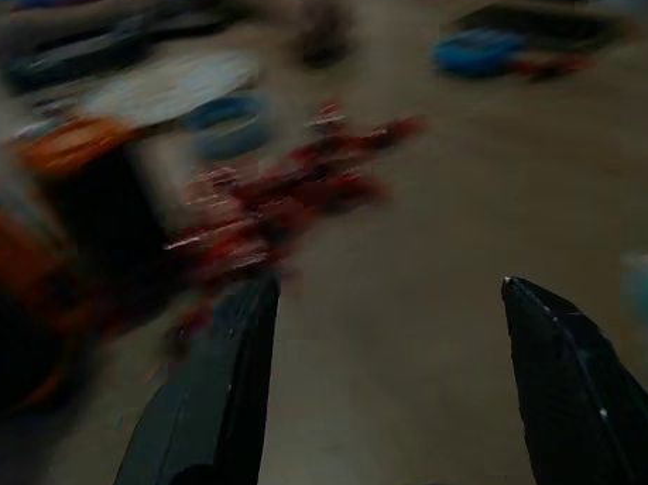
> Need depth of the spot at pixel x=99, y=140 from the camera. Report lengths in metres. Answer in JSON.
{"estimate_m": 0.316}
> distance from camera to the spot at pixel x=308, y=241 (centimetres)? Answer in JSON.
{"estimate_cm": 34.8}
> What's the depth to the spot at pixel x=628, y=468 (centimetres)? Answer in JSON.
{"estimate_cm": 6.5}
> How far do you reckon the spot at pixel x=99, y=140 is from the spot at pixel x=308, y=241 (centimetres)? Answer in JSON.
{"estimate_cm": 12.9}
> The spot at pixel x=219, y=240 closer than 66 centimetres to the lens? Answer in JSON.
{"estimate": true}
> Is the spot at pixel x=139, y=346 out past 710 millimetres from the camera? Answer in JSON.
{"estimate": false}
